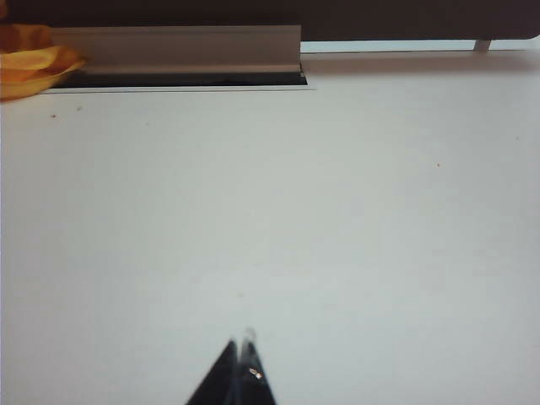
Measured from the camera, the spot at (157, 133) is 419 millimetres away.
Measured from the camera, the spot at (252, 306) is 241 millimetres away.
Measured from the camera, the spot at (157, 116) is 454 millimetres away.
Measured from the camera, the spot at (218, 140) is 409 millimetres away.
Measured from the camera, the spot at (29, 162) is 372 millimetres away.
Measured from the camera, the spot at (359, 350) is 217 millimetres away.
